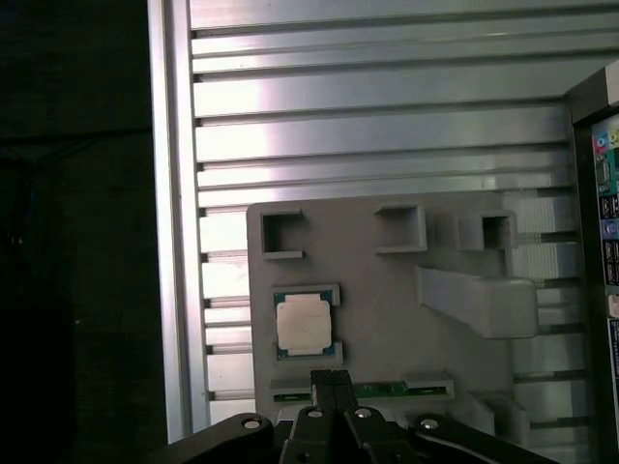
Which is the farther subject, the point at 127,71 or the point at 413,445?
the point at 127,71

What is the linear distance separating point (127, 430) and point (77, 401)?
175 mm

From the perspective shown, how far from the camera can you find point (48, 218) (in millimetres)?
1177

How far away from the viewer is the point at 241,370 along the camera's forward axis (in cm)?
33.0

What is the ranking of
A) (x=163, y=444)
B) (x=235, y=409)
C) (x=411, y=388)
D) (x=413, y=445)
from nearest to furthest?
1. (x=413, y=445)
2. (x=411, y=388)
3. (x=235, y=409)
4. (x=163, y=444)

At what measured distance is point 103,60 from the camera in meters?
1.20

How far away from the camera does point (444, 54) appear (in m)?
0.34

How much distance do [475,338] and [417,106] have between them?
206 millimetres

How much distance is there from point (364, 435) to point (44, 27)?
61.97 inches

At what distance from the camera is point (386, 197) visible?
328mm

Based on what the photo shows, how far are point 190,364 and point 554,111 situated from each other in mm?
388

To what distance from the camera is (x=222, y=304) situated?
334 mm

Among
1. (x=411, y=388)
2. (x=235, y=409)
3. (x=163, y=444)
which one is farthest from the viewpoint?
(x=163, y=444)

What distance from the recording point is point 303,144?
0.34m

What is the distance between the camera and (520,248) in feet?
1.08

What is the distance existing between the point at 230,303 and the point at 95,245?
1022mm

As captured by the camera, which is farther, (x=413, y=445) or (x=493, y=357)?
(x=493, y=357)

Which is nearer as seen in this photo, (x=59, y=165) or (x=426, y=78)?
(x=426, y=78)

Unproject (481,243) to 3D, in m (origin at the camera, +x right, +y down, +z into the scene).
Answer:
(0.129, 0.005, 0.285)

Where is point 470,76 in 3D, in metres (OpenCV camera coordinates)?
(0.143, -0.140, 0.335)

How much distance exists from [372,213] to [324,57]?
0.474 feet

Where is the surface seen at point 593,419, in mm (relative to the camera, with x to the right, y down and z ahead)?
(240, 154, 318)

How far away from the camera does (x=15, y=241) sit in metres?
1.11
